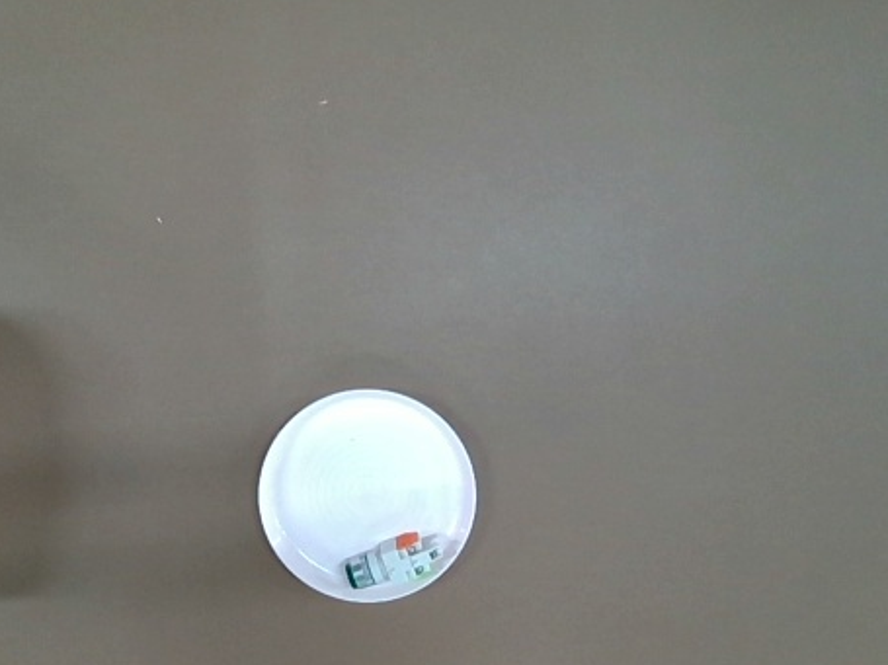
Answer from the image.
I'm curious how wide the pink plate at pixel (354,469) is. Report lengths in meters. 0.186
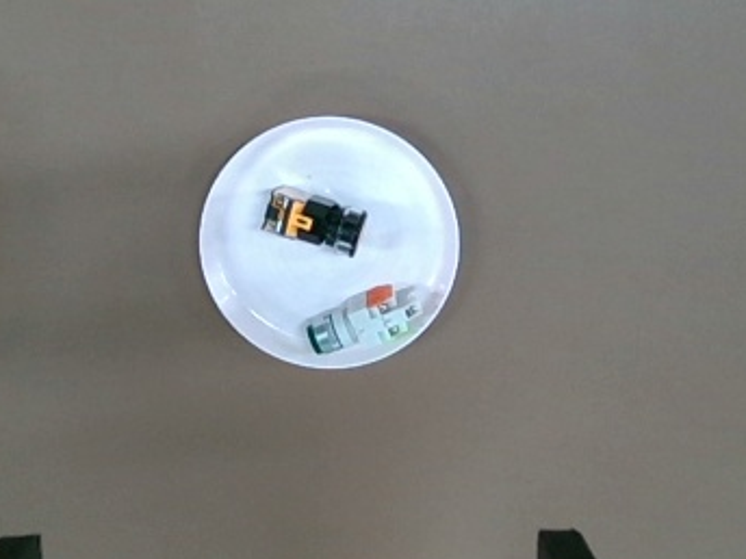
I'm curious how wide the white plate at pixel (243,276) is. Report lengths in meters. 0.186
